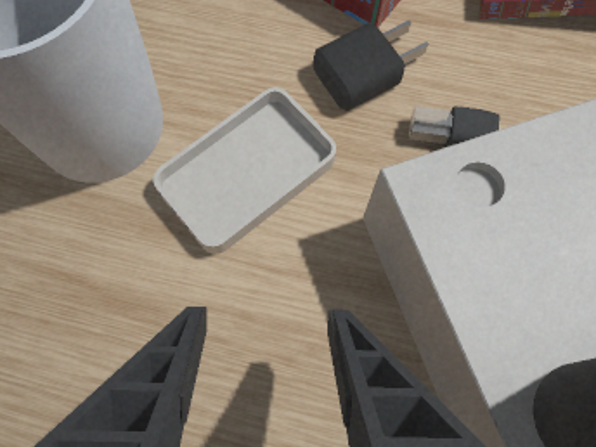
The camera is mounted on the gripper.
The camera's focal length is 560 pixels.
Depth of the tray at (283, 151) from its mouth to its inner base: 0.8 cm
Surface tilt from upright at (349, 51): 90 deg
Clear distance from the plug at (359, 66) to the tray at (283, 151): 1.5 cm
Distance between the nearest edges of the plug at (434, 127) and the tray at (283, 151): 3.1 cm
